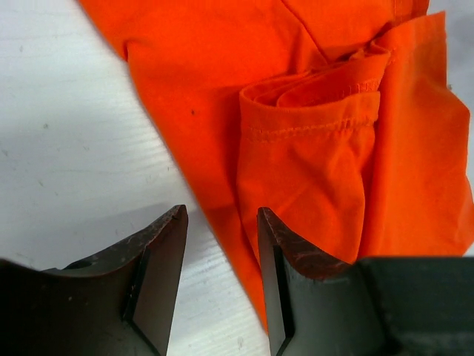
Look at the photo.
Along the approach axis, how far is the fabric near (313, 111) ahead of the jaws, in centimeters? about 2.5 centimeters
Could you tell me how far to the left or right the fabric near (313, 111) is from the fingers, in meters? 0.042 meters to the right
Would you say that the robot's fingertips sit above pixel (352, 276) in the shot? yes
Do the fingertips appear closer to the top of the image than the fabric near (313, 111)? no
